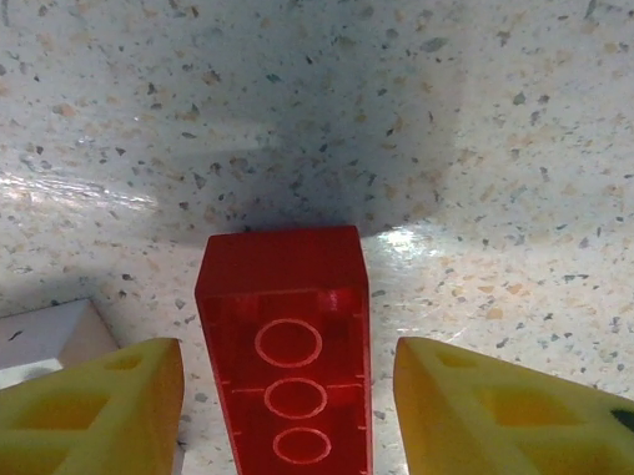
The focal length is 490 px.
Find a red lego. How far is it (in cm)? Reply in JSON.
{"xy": [285, 301], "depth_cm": 9.1}
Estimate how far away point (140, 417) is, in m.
0.068
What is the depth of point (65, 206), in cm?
10.8
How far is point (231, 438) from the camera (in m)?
0.106
